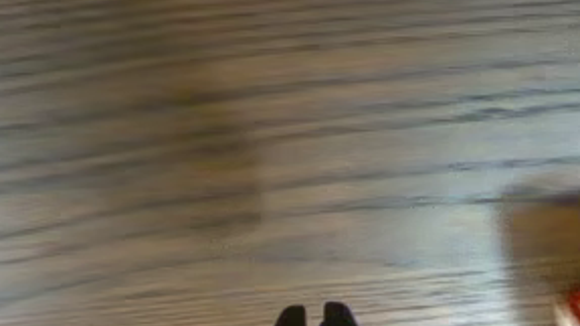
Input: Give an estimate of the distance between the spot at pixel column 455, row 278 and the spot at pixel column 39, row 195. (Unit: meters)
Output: around 0.072 m
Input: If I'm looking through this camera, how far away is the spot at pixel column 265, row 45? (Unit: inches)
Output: around 3.7 in
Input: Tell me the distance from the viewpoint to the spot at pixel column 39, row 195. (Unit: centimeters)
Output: around 10.2 cm
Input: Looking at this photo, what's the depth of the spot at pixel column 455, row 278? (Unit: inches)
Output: around 4.7 in
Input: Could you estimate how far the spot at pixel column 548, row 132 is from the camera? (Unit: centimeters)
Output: around 10.7 cm
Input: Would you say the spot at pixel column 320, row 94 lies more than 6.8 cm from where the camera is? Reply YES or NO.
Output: YES
